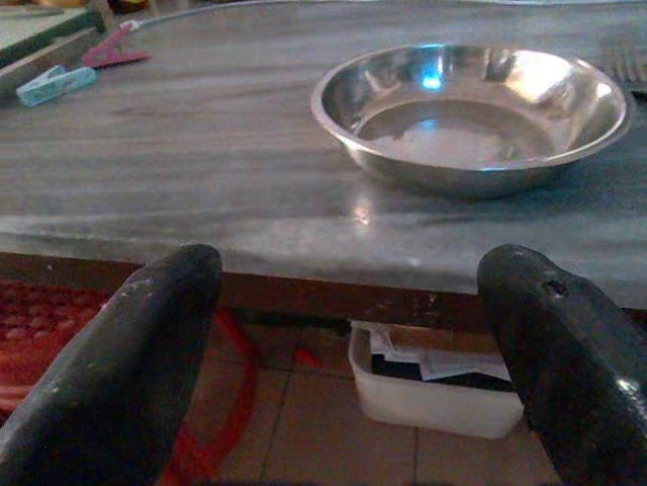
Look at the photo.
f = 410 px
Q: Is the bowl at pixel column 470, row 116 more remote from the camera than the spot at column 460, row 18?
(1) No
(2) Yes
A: (1) No
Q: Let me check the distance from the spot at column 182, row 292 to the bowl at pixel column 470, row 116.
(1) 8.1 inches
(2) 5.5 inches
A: (1) 8.1 inches
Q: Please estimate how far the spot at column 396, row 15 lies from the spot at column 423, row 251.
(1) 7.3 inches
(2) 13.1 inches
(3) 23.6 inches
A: (2) 13.1 inches
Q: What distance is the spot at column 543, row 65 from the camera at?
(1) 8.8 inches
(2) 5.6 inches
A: (1) 8.8 inches
